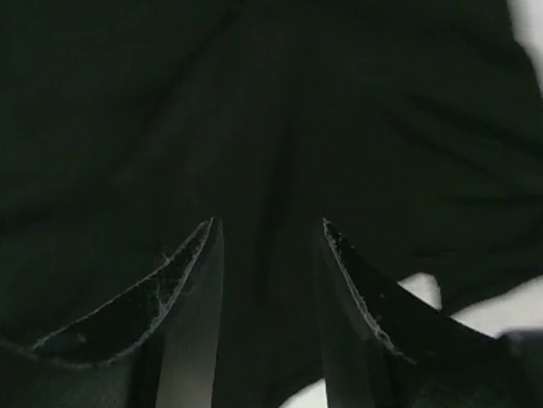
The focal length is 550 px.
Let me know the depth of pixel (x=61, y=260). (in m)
approximately 0.260 metres

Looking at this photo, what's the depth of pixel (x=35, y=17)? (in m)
approximately 0.223 metres

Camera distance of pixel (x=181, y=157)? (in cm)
approximately 25.0 centimetres

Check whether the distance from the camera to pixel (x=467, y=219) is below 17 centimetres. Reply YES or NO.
NO

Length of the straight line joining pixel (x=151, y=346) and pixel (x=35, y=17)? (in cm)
approximately 19.4 centimetres

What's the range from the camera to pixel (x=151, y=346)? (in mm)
approximately 76 millimetres

